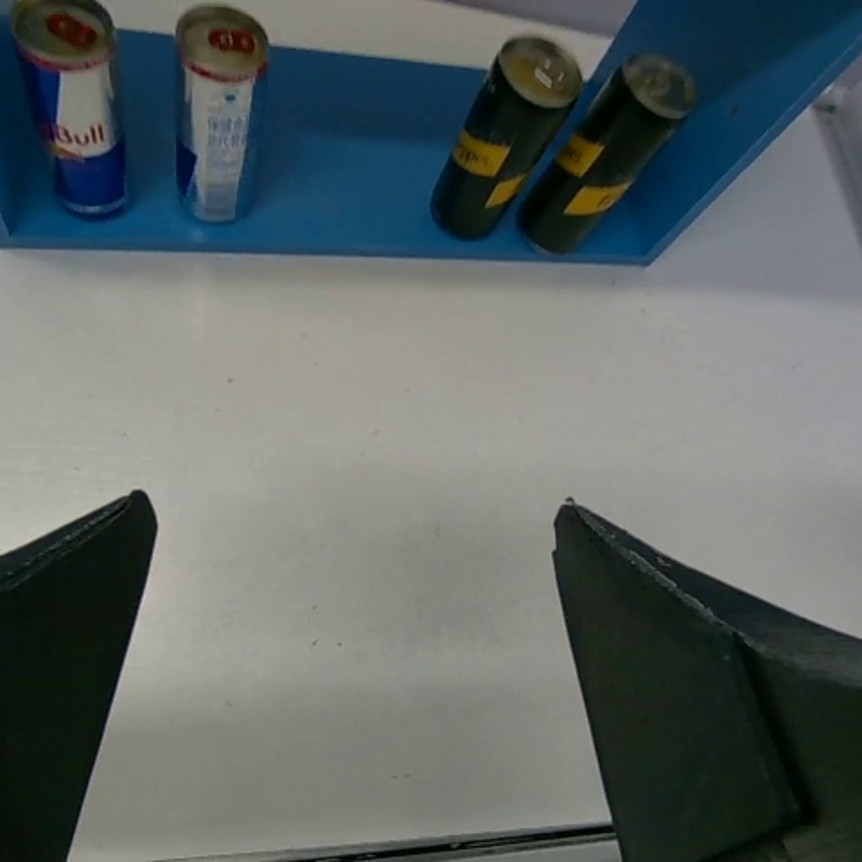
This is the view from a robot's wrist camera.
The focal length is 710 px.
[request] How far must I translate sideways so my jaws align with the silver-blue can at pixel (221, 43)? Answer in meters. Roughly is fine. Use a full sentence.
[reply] Compared with the fingertips, the silver-blue can at pixel (221, 43) sits off to the side by 0.09m to the left.
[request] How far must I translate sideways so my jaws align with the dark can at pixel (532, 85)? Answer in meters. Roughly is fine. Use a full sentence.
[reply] Compared with the fingertips, the dark can at pixel (532, 85) sits off to the side by 0.09m to the right.
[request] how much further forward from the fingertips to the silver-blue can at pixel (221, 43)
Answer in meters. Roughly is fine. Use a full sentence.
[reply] Counting only the direction the gripper points, the silver-blue can at pixel (221, 43) is ahead of the jaw tips by 0.33m.
